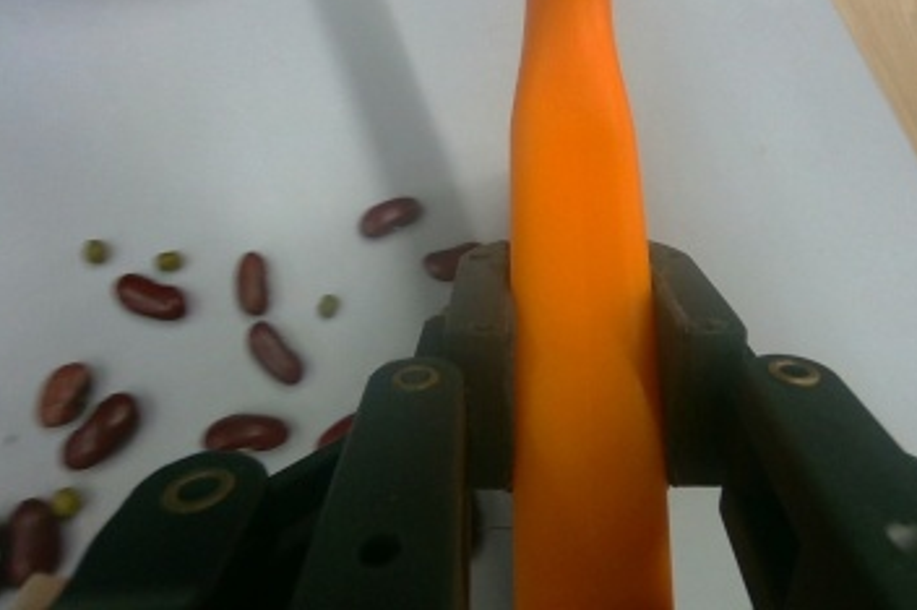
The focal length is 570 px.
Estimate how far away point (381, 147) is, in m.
0.15
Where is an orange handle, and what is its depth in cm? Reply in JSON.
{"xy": [592, 538], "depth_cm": 7.3}
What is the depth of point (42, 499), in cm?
10.9
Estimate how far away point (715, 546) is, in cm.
14.9
